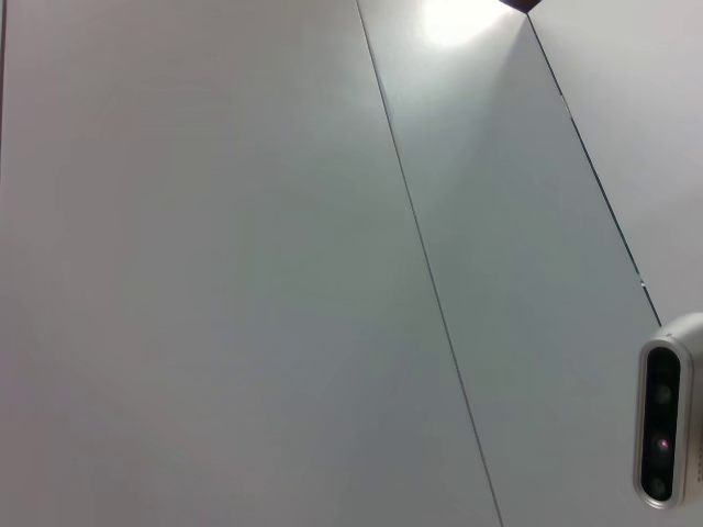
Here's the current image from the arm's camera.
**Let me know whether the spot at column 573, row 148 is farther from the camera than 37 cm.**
Yes

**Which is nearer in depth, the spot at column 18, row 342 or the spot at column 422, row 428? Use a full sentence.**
When the spot at column 18, row 342 and the spot at column 422, row 428 are compared by distance to the camera, the closer is the spot at column 18, row 342.

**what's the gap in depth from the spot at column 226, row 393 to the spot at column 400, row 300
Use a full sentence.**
The spot at column 400, row 300 sits deeper in the scene than the spot at column 226, row 393, by 12.4 cm.

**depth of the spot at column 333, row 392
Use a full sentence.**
The distance from the camera to the spot at column 333, row 392 comes out to 51.4 cm.

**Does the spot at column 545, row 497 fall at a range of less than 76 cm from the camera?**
Yes

